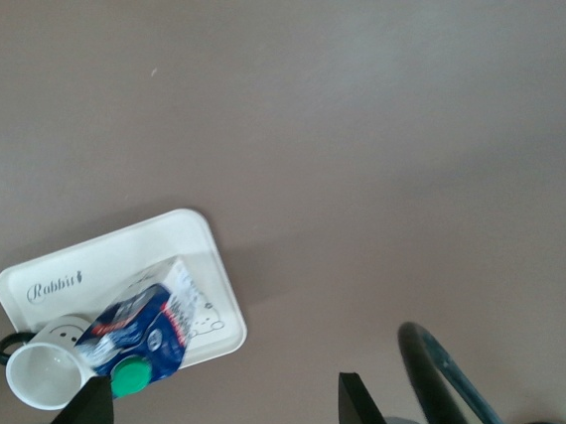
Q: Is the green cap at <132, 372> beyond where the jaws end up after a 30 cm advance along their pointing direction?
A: No
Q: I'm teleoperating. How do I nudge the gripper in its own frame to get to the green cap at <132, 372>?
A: It's 9 cm left, 8 cm down and 17 cm forward.
